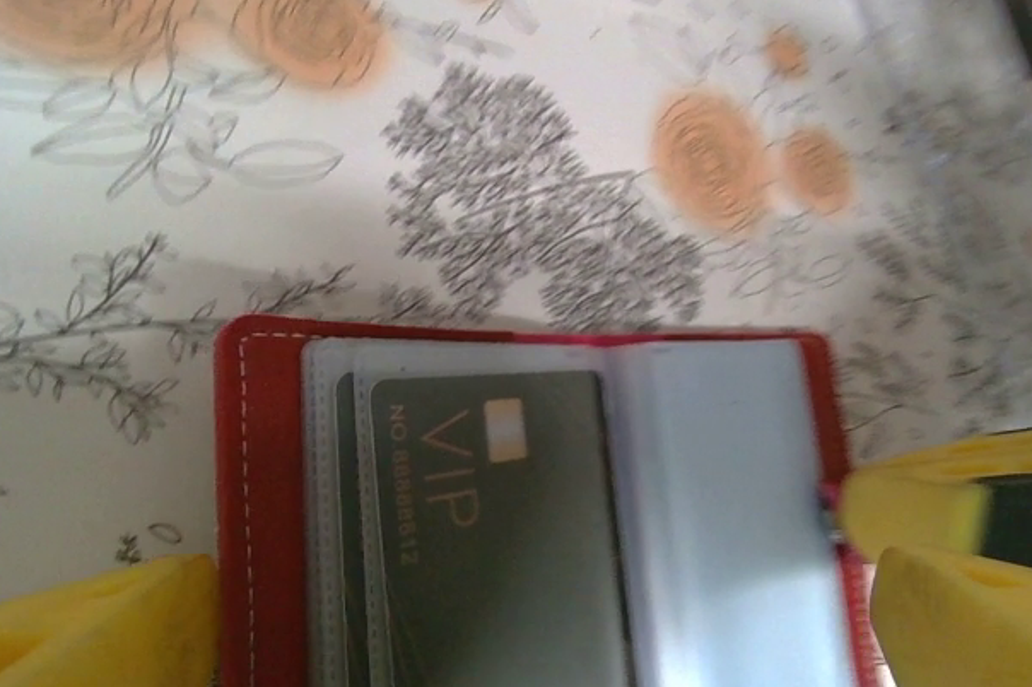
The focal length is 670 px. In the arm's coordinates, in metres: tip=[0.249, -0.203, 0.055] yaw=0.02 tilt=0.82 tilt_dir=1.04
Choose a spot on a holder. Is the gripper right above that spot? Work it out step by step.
Holder: at (263, 523)
Spot straight below the gripper: (483, 562)
Offset right in the image ≈ -0.035 m
Offset up in the image ≈ 0.008 m
Image right, in the arm's axes = (cos(yaw), sin(yaw)) = (cos(0.02), sin(0.02)) = (1.000, 0.020)
Image up, in the arm's axes = (-sin(yaw), cos(yaw)) = (-0.020, 1.000)
Move = offset right × image right + offset up × image up = -0.035 × (1.000, 0.020) + 0.008 × (-0.020, 1.000) = (-0.035, 0.007) m
Target = tip + move = (0.249, -0.203) + (-0.035, 0.007) = (0.214, -0.196) m
Distance to move = √((-0.035)² + 0.007²) = 0.036 m
Lined up (within 0.02 m)? 0.036 ≥ 0.02, so no
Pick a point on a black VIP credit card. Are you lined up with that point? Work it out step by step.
Black VIP credit card: at (503, 575)
Spot straight below the gripper: (483, 562)
Offset right in the image ≈ 0.005 m
Offset up in the image ≈ -0.002 m
Image right, in the arm's axes = (cos(yaw), sin(yaw)) = (cos(0.02), sin(0.02)) = (1.000, 0.020)
Image up, in the arm's axes = (-sin(yaw), cos(yaw)) = (-0.020, 1.000)
Move = offset right × image right + offset up × image up = 0.005 × (1.000, 0.020) + (-0.002) × (-0.020, 1.000) = (0.005, -0.002) m
Target = tip + move = (0.249, -0.203) + (0.005, -0.002) = (0.254, -0.205) m
Distance to move = √(0.005² + (-0.002)²) = 0.005 m
Lined up (within 0.02 m)? 0.005 < 0.02, so yes
